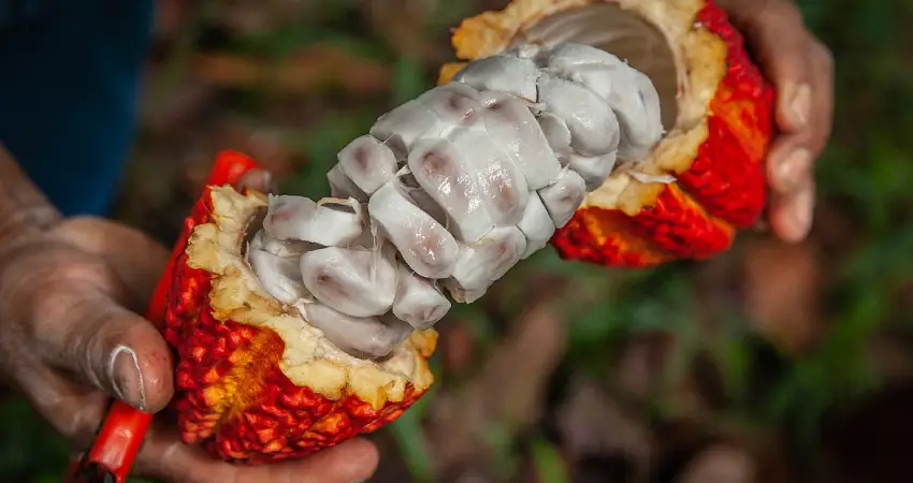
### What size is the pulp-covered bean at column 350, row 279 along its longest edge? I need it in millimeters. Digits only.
29

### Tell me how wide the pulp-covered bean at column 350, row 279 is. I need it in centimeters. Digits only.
1.9

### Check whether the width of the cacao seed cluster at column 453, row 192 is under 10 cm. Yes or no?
yes

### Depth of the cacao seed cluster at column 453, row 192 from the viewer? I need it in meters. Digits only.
0.380

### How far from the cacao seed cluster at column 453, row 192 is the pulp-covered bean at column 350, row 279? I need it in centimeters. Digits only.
3.9

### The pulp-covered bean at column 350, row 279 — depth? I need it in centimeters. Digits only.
38.4

